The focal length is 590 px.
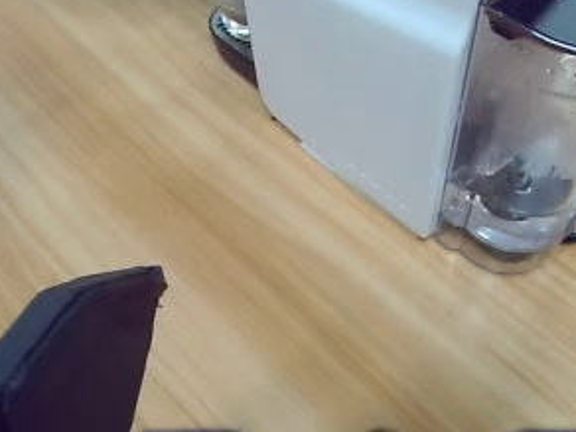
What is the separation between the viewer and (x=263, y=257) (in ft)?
1.261

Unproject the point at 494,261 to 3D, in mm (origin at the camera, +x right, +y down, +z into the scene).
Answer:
(128, 27, 352)

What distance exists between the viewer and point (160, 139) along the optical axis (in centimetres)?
45.8

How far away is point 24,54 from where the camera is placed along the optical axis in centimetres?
53.0

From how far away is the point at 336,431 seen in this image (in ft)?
1.003

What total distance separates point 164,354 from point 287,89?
0.632 ft

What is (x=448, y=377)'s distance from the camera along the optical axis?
0.319 metres

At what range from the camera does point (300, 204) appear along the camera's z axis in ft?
1.344

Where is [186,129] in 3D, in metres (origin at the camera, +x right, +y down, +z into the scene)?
(-0.073, -0.062, 0.463)

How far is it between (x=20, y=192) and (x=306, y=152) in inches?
7.68

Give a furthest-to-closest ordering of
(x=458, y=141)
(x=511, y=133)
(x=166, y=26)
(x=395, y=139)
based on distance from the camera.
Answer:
(x=166, y=26), (x=395, y=139), (x=458, y=141), (x=511, y=133)

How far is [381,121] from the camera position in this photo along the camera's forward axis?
0.344 metres

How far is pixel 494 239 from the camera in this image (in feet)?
1.119

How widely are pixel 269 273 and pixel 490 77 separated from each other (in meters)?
0.180

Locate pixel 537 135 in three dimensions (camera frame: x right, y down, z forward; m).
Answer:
(0.119, -0.039, 0.274)

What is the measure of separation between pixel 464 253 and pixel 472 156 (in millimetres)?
82

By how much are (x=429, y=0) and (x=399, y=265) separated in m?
0.161

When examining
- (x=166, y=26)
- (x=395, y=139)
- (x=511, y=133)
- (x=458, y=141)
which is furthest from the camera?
(x=166, y=26)

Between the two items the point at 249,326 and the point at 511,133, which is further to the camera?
the point at 249,326

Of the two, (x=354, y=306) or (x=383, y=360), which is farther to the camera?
(x=354, y=306)

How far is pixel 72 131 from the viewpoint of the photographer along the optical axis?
1.539ft

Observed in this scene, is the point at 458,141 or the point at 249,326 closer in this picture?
the point at 458,141

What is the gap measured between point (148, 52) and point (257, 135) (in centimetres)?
13.2
